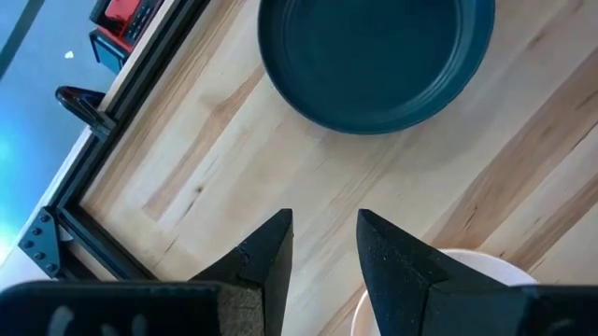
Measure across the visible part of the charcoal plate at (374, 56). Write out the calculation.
True span ≈ 18.3 cm
Edge pixels: (265, 67), (477, 67)
Span in pixels = 477 - 265 = 212 px
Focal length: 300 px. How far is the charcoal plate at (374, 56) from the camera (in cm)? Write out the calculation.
Depth = focal length · true span / span in pixels = 300 · 18.3 / 212 = 25.9 cm
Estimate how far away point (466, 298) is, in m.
0.05
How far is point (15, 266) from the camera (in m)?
0.36
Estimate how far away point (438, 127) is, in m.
0.28
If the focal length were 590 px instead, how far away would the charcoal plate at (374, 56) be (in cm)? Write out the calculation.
Depth = focal length · true span / span in pixels = 590 · 18.3 / 212 = 50.9 cm
